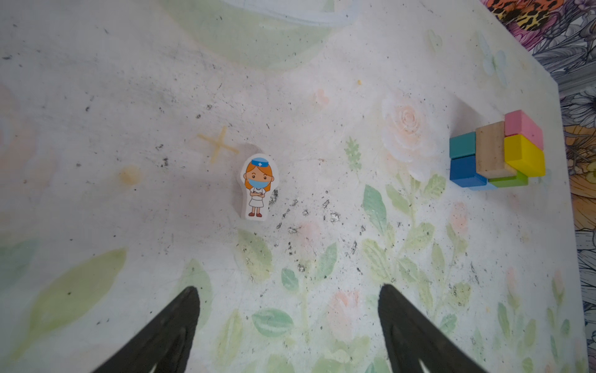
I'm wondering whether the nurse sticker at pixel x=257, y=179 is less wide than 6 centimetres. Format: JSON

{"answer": true}

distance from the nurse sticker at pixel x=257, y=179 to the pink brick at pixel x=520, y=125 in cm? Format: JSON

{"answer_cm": 31.1}

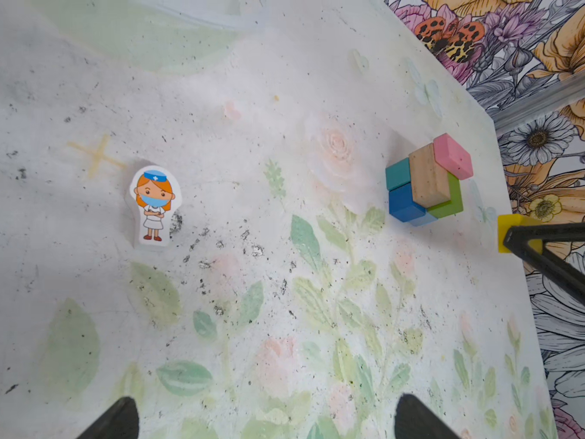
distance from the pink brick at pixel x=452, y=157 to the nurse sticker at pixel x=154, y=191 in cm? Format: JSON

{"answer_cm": 31.5}

